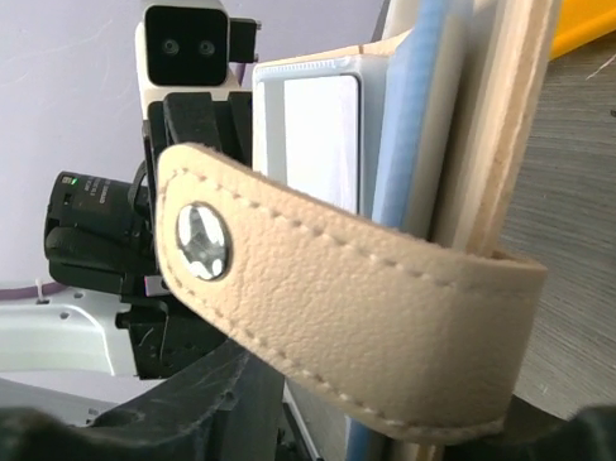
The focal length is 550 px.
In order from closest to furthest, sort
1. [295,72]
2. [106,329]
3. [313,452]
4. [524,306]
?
[524,306] < [295,72] < [106,329] < [313,452]

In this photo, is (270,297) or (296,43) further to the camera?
(296,43)

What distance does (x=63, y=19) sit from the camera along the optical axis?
676mm

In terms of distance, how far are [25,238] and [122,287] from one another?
43.4 centimetres

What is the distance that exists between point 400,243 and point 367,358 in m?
0.015

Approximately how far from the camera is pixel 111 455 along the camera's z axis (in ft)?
0.142

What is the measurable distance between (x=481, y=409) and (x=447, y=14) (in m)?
0.050

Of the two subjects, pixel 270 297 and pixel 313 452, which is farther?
pixel 313 452

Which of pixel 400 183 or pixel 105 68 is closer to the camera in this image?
pixel 400 183

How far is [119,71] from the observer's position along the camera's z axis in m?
0.701

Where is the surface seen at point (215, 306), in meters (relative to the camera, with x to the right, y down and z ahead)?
(-0.013, 0.011, 0.076)

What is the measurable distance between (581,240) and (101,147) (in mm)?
602

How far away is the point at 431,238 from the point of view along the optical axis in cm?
7.5

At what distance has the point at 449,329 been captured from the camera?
61 mm

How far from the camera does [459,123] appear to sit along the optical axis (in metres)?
0.072

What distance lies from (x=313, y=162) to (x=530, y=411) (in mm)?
104

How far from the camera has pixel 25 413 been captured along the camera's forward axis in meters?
0.035

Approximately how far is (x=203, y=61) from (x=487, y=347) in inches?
10.42

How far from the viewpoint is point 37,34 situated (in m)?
0.673

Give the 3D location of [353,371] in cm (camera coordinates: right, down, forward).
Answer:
(0.6, 1.7, 6.6)

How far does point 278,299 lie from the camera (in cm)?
7.0

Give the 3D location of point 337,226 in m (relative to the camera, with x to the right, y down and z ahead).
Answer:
(0.004, 0.000, 0.064)

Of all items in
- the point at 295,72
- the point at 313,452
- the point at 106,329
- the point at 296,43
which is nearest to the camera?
the point at 295,72
